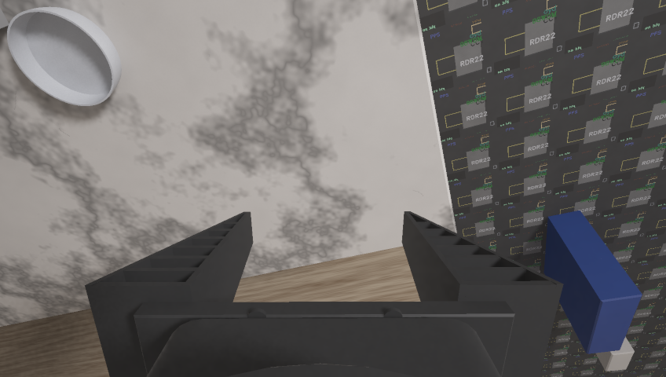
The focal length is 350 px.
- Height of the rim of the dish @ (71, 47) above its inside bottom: 12 mm
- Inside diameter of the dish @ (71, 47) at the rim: 56 mm
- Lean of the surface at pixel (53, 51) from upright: 90°
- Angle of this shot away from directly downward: 41°
